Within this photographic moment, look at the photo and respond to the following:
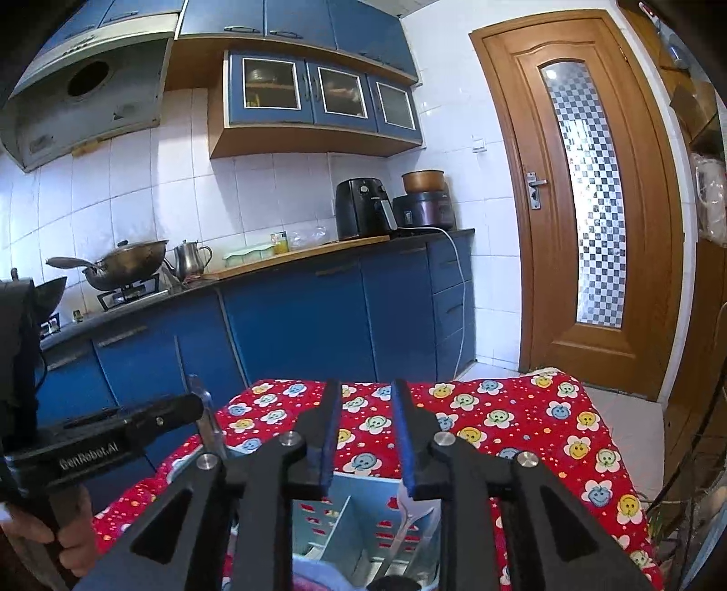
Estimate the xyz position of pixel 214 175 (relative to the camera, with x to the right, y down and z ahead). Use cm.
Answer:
(-66.0, -61.8, 98.8)

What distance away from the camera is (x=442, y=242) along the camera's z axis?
1.224 meters

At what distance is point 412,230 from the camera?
1.278 meters

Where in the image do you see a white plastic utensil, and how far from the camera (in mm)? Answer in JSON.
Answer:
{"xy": [407, 518], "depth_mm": 140}

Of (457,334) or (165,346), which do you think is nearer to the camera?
(165,346)

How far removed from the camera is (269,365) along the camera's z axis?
29.93 inches

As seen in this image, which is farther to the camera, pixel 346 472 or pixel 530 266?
pixel 530 266

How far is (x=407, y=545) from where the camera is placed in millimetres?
158

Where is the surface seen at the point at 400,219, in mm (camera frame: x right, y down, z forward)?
(188, -493, 1364)

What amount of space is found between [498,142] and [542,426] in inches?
53.24

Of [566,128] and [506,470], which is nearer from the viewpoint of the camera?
[506,470]

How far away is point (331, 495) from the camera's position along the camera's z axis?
162 millimetres

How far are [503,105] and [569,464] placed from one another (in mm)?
1484

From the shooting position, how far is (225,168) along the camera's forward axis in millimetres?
1009

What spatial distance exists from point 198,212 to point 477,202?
1342 millimetres

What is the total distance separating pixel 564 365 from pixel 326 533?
4.695 ft

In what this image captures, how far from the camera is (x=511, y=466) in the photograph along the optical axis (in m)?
0.065

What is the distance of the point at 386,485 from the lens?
0.476 feet

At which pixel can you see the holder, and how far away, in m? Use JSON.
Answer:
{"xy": [359, 523], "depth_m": 0.160}
